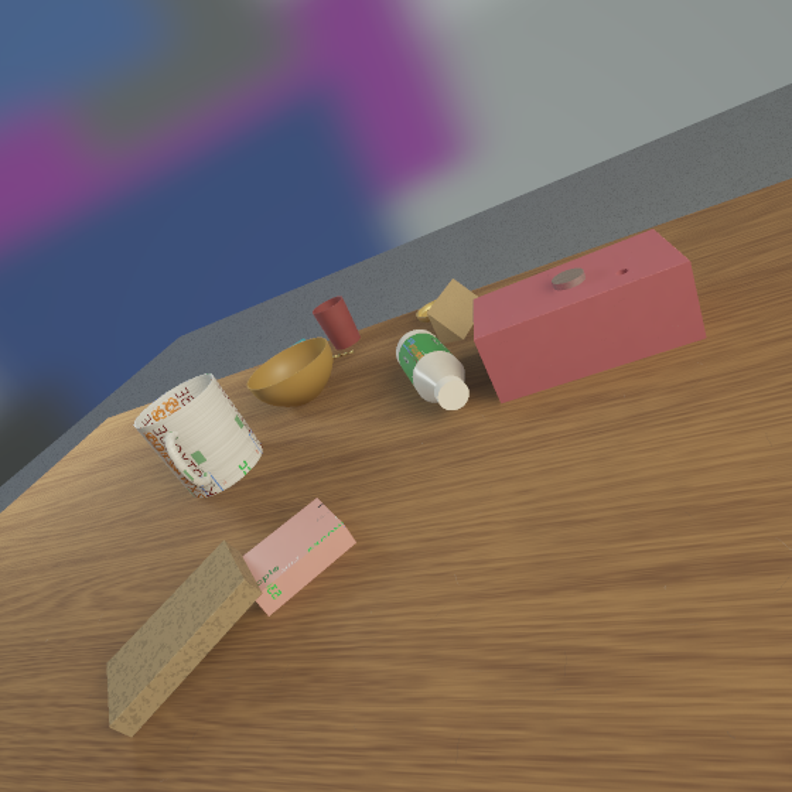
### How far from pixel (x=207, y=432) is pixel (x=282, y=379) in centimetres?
19.2

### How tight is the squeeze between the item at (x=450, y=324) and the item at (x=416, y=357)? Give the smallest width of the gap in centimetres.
4.2

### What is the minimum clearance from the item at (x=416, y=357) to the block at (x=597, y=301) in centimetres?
2.3

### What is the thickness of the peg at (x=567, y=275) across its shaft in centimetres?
2.8

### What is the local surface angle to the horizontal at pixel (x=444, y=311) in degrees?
55

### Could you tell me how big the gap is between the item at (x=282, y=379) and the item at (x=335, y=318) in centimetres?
6.0

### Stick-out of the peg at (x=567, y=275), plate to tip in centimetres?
0.6

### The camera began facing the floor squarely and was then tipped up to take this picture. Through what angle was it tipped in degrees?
65

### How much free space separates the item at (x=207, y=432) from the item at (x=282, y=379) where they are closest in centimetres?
3.6

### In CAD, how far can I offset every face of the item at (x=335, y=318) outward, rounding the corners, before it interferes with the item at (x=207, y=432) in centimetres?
21.2

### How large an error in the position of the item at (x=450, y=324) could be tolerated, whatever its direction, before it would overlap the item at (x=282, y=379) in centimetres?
13.7

